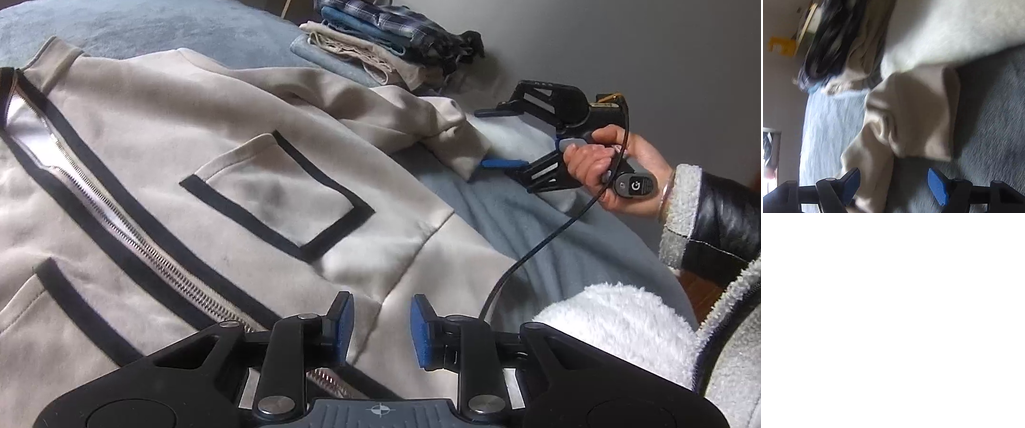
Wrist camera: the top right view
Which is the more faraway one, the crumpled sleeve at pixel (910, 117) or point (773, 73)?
point (773, 73)

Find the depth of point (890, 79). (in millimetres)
~209 mm

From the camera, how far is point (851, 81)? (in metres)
~0.316 m

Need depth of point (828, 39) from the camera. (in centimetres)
~25.6 cm

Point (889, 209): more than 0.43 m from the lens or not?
no

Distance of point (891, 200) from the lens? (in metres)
~0.238 m

